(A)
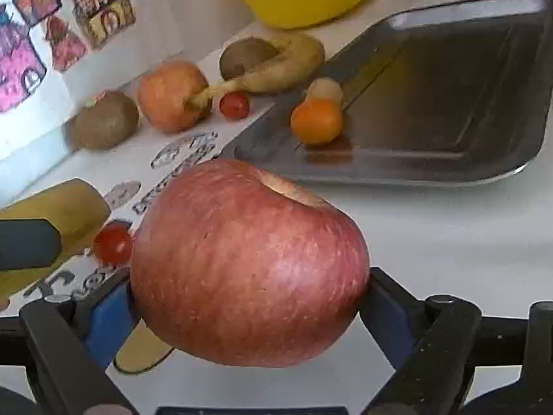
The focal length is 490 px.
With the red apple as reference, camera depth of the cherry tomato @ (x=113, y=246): farther.
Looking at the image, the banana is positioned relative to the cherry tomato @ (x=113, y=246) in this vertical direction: up.
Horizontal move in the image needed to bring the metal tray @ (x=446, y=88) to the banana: left.
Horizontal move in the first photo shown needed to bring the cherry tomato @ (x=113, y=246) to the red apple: right.
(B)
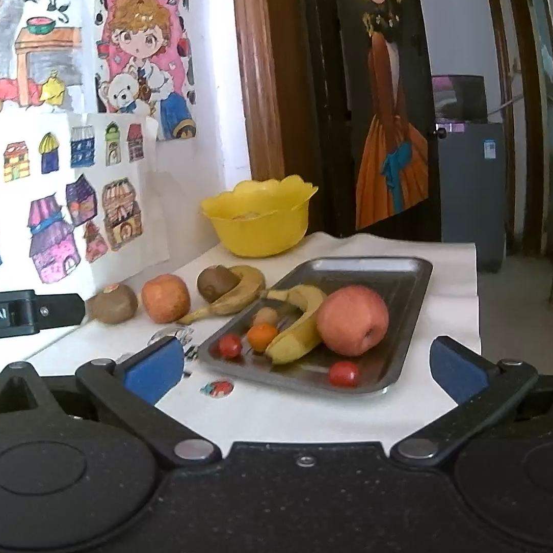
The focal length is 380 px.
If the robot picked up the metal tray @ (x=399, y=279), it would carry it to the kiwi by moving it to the left in the frame.
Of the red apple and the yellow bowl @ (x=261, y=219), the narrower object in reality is the red apple.
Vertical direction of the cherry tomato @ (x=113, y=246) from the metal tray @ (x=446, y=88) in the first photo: down
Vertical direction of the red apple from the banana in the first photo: down
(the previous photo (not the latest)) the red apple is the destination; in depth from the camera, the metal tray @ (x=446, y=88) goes closer
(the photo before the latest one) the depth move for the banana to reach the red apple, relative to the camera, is closer
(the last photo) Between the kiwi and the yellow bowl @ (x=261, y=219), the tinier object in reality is the kiwi.
